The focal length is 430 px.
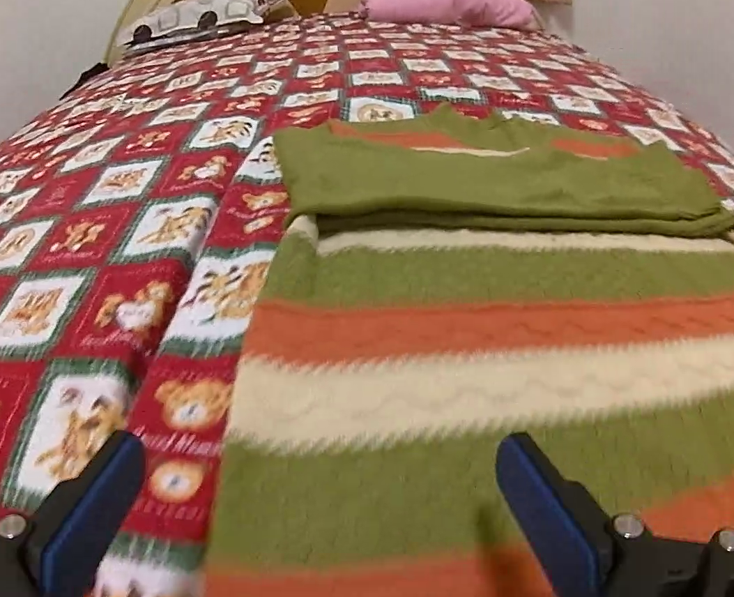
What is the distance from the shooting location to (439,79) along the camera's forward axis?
53.8 centimetres

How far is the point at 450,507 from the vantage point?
0.463ft

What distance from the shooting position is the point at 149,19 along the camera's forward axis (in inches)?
40.80

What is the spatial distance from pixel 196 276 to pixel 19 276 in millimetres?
166

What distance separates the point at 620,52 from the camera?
1.437m

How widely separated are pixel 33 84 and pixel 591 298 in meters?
2.185

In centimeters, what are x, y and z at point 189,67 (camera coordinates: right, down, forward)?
(-35.6, -49.1, 73.9)

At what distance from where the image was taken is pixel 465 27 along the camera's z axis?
0.983 meters

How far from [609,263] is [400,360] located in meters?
0.155

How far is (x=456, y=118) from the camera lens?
0.404 meters

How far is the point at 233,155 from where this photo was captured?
0.366m

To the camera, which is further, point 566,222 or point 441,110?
point 441,110

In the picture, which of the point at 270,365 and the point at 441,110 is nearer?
the point at 270,365

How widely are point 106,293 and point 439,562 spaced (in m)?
0.247

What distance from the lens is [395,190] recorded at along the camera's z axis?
0.265 meters

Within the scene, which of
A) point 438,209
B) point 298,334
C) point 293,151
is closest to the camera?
point 298,334

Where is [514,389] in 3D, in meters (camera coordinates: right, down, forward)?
(0.066, 0.039, 0.175)

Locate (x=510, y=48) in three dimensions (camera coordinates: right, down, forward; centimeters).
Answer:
(33.4, -55.0, 78.6)

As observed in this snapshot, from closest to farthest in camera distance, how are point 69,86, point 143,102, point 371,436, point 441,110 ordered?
1. point 371,436
2. point 441,110
3. point 143,102
4. point 69,86

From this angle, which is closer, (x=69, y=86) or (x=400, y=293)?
(x=400, y=293)

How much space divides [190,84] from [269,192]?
46.9 cm

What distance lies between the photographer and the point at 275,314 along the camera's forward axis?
0.206 metres

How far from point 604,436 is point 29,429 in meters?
0.283
